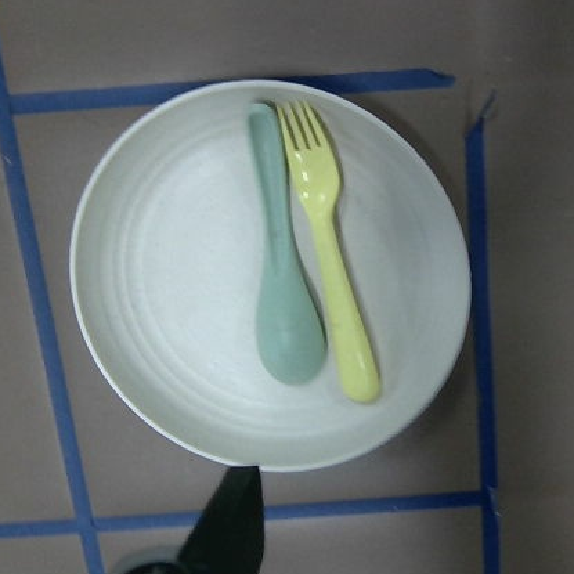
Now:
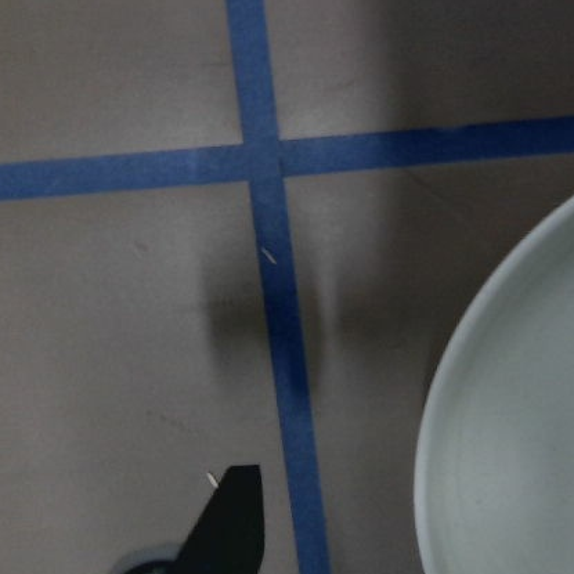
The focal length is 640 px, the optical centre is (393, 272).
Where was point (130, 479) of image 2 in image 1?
out of view
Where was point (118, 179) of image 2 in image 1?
out of view
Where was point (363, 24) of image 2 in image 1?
[46, 34]
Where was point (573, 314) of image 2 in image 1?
[176, 195]
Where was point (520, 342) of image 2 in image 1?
[148, 209]
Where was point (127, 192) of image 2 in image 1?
out of view
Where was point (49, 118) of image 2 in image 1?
out of view
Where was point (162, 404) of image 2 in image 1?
out of view
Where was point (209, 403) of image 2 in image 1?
out of view
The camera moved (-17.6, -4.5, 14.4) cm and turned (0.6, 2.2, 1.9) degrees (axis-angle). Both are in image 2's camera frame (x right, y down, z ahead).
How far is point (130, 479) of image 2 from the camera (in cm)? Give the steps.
In image 1: out of view, so can't triangulate
Depth ≈ 18.2 cm
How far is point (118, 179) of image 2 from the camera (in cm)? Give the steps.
In image 1: out of view, so can't triangulate
Depth ≈ 16.4 cm
